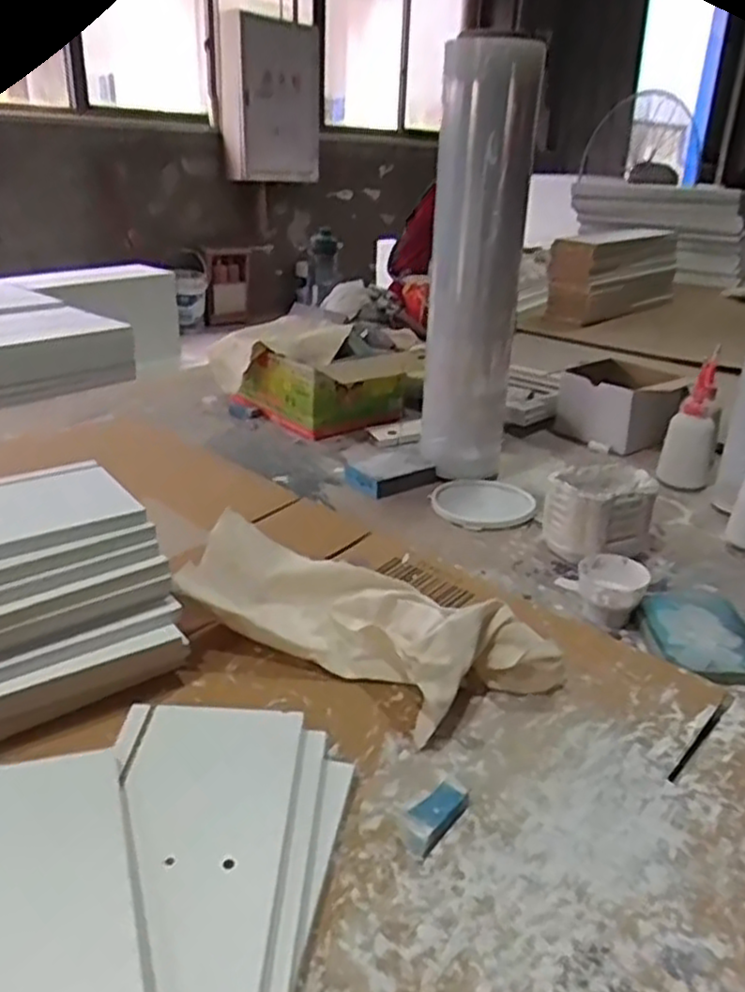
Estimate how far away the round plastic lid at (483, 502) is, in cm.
94.7
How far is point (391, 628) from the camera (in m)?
0.601
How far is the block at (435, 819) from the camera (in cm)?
48.7
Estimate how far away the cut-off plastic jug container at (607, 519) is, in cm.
82.8
